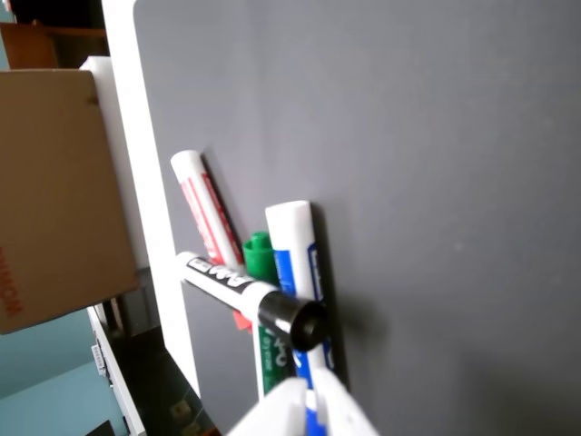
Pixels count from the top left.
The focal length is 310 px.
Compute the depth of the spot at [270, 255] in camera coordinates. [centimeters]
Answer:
14.3
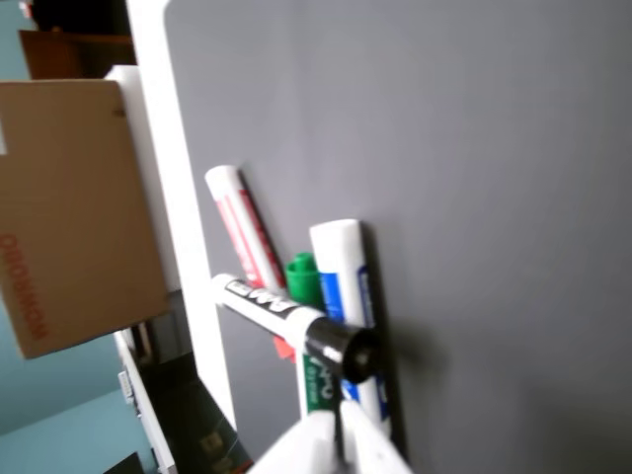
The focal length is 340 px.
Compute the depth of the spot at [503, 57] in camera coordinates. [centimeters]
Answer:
7.9
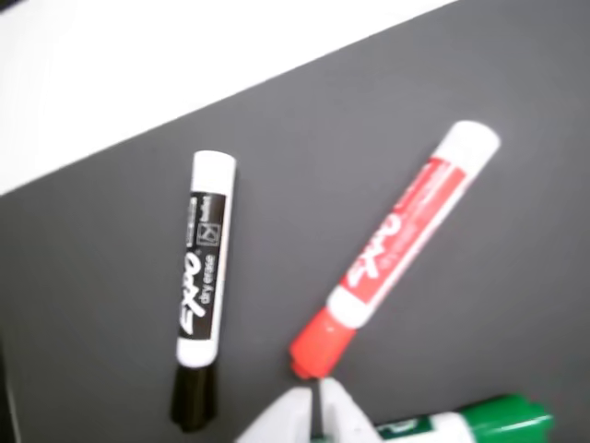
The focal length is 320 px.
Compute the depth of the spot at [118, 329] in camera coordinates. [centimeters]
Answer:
16.9
